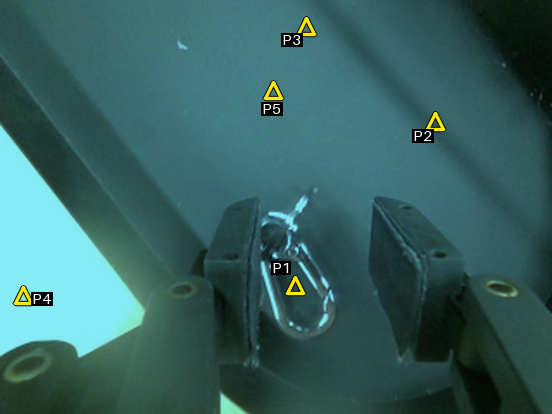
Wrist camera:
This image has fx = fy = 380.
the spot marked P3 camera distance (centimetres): 14
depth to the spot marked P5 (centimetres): 14
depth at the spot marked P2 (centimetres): 14
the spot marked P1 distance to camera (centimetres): 14
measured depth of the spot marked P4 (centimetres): 14
